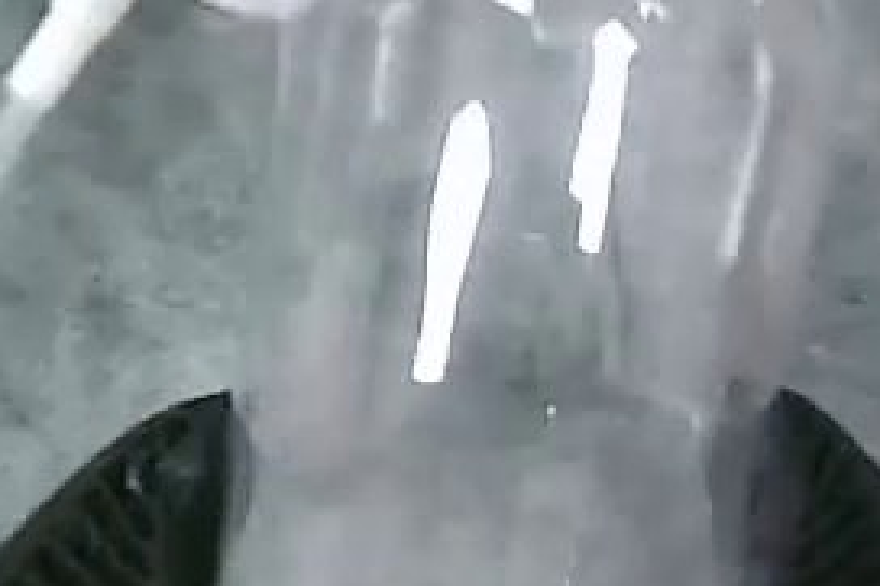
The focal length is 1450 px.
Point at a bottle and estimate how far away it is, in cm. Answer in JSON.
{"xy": [551, 169], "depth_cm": 12.3}
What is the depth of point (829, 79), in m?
0.127
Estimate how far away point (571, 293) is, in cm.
12.6
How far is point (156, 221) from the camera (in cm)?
13.3
